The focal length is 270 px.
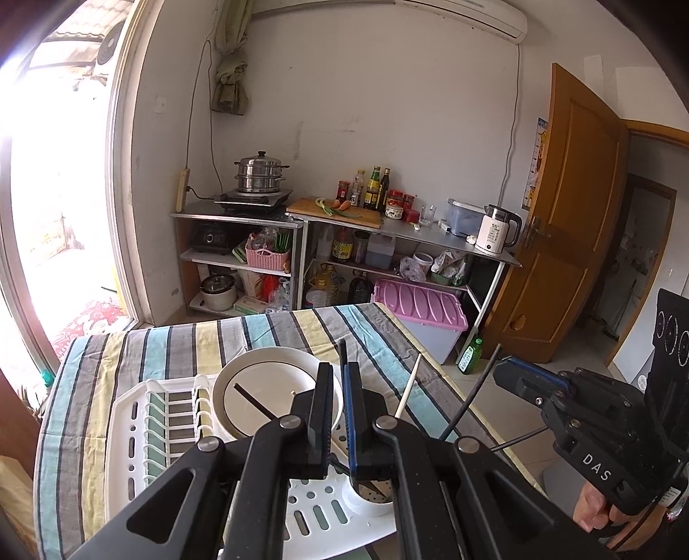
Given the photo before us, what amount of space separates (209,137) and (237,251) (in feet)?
2.467

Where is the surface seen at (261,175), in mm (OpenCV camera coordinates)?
(-410, -642, 1202)

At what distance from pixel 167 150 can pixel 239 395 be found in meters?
1.298

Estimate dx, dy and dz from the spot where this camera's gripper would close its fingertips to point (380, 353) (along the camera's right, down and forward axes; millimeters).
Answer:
(73, 64, 362)

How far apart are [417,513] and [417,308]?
4.629 ft

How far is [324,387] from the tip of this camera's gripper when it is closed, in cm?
3.0

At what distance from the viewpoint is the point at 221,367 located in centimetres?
39.7

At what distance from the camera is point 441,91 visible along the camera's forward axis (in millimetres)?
1111

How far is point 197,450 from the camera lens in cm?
6.3

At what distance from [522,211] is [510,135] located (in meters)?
0.530

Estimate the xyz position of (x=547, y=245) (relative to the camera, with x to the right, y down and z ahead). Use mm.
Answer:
(1168, -317, 1142)

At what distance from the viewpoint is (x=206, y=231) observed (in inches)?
52.14

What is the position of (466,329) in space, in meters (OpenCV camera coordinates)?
(0.676, 0.150, 1.320)

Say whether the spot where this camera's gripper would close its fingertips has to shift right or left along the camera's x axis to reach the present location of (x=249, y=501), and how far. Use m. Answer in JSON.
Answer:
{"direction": "left", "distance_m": 0.022}

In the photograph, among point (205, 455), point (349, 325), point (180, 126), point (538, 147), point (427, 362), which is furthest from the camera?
point (538, 147)

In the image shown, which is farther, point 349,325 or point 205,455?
point 349,325

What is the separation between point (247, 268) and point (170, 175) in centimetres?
66.5

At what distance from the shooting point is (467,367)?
1.437 meters

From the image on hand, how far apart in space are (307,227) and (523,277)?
1.230 metres

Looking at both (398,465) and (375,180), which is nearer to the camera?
(398,465)

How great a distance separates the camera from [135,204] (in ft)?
2.861

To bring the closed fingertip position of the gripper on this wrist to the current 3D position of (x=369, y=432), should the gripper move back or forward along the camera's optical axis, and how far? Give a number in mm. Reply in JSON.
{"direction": "back", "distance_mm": 54}

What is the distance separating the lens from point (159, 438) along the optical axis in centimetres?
25.5

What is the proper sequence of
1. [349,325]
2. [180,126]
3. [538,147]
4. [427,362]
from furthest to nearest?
[538,147] > [180,126] > [349,325] > [427,362]

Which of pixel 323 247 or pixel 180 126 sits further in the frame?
pixel 323 247

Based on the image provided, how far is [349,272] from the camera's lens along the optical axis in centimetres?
167.9

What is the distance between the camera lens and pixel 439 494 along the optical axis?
4.9 cm
